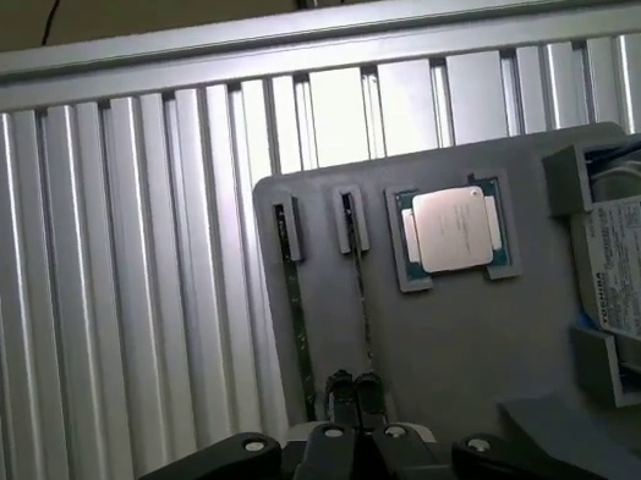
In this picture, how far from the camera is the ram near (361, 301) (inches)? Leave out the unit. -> 10.4
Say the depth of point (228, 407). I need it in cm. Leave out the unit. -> 27.8
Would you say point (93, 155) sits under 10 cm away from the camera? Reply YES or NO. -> NO
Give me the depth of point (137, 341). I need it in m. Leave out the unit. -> 0.284
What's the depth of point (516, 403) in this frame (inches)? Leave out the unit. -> 10.0
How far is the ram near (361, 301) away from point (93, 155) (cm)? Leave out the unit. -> 18.2
